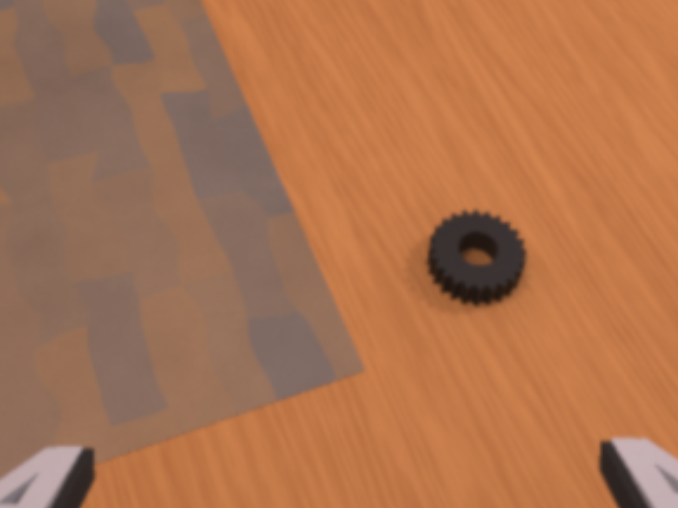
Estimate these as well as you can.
Can you tell how far the spot at <29, 263> is from the camera? Reply in plain English.
About 33.8 centimeters.
Pick the nearer of the gear at <471, 275> and the spot at <617, 105>. Reply in plain English.
Closer: the gear at <471, 275>
which is nearer, the spot at <513, 90> or the spot at <650, 308>
Reply in plain English.
That would be the spot at <650, 308>.
The spot at <62, 166> and the spot at <201, 466>: which is further from the camera? Reply in plain English.
Probably the spot at <62, 166>.
From the camera, how far is the spot at <265, 48>? Reply in plain English.
The depth is 40.3 centimeters.
